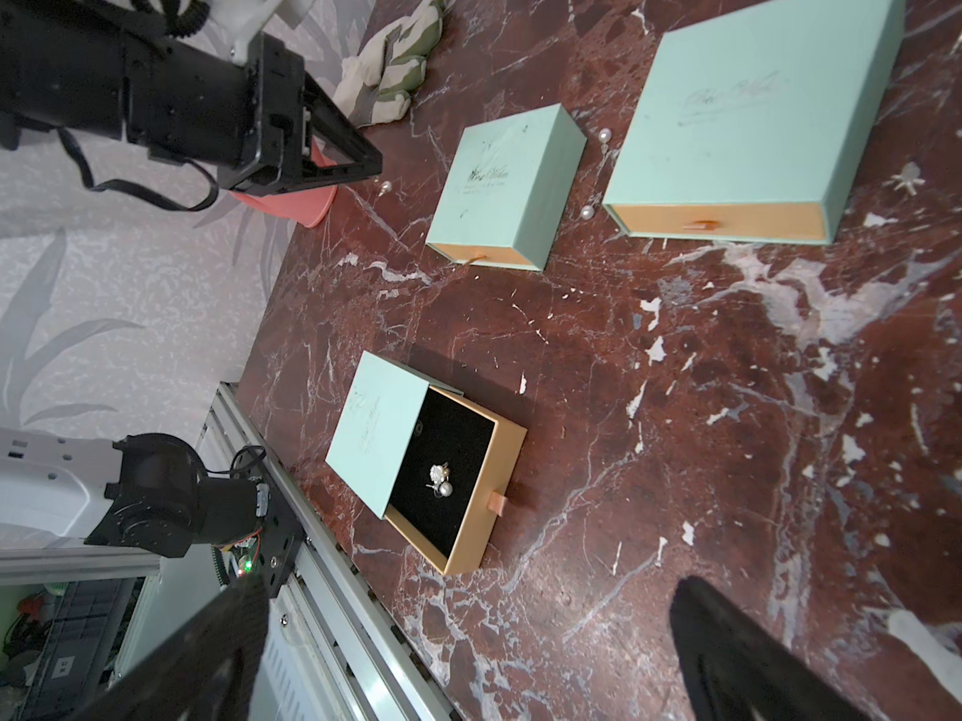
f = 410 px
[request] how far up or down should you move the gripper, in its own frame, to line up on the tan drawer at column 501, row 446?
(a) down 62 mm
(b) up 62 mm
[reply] (a)
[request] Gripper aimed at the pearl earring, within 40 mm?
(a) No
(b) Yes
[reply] (a)
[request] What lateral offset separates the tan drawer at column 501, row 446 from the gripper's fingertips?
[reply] Right 20 mm.
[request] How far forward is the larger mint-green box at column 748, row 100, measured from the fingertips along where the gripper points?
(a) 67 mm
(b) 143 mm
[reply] (b)
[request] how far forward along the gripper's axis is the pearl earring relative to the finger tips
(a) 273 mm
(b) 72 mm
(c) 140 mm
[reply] (c)
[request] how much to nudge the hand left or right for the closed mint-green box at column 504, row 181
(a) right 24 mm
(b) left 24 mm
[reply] (a)
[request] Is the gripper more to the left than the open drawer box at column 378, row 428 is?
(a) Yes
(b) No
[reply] (b)
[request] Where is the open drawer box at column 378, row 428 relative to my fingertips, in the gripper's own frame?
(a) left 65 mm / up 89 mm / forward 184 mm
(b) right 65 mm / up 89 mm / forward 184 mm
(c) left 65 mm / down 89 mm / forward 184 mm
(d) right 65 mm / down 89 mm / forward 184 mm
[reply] (c)
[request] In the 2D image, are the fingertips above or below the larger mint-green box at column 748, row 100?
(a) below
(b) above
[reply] (a)
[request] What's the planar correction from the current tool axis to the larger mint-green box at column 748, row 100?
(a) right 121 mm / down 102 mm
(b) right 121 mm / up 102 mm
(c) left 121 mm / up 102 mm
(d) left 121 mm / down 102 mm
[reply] (b)
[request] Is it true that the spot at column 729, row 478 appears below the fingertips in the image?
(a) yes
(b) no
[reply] (b)
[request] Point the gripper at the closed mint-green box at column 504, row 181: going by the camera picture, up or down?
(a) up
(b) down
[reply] (a)
